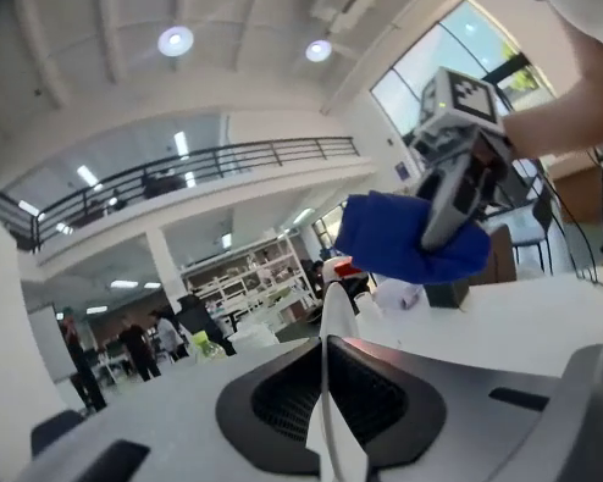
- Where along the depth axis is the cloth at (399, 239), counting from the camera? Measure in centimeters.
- 15.1 cm
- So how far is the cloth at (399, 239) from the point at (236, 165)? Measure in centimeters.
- 404.3 cm
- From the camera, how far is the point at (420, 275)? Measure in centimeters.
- 14.3 cm
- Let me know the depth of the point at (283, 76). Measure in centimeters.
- 422.3 cm
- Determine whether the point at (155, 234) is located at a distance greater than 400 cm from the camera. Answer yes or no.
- no
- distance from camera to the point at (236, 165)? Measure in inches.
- 141.5 in
